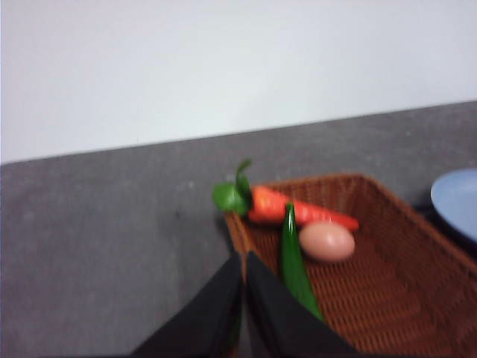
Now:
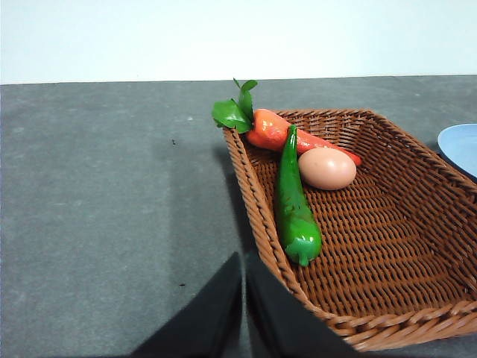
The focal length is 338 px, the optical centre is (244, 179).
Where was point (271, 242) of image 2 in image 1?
hidden
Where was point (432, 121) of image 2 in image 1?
[425, 164]
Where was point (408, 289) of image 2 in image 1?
out of view
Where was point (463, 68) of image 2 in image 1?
[451, 98]
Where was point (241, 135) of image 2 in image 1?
[240, 217]
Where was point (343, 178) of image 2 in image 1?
[343, 252]
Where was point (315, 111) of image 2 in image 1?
[310, 180]
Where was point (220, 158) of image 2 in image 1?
[223, 229]
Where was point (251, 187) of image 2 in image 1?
hidden
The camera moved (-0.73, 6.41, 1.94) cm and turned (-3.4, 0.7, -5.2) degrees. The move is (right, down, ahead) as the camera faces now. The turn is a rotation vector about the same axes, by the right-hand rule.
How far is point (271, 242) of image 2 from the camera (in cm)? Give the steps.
Match in image 1: hidden, so can't triangulate
Estimated depth ~ 21.5 cm
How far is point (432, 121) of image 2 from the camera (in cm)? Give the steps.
Match in image 1: (425, 164)
Lens distortion: small
With the camera's turn undone = (425, 164) rotated by (3.4, -0.7, 5.2) degrees = (422, 160)
Disparity in y = 160 - 121 = 39 px
Pixels from centre = 160 - 179 = -19 px
Depth = (focal length * move down - pixels from centre * move ahead) / disparity = (338 * 6.41 - (-19) * 1.94) / 39 = (2166.58 - (-36.86)) / 39 = 2203.44 / 39 = 56.5 cm
